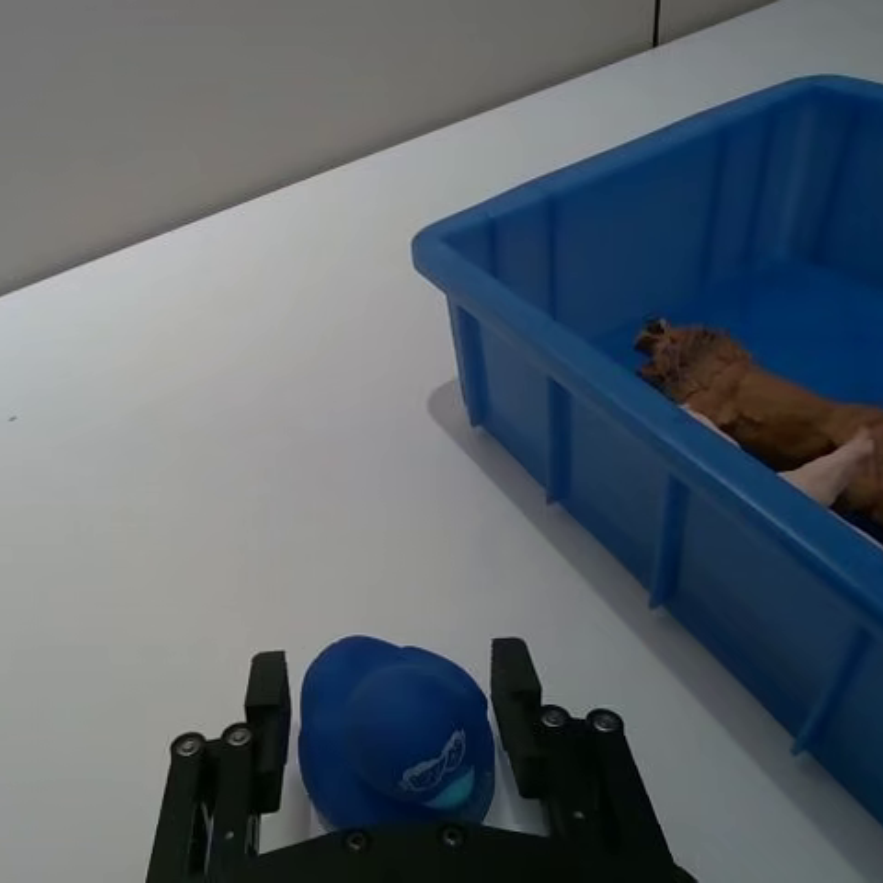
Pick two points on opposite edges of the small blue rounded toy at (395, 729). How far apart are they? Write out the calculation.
Physical size ≈ 4.2 cm
Edges: (301, 735), (488, 725)
Size in the image = sqrt((488 - 301)^2 + (735 - 725)^2) = 187 px
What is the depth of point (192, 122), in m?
0.421
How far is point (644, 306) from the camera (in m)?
0.271
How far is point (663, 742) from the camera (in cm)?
16.9
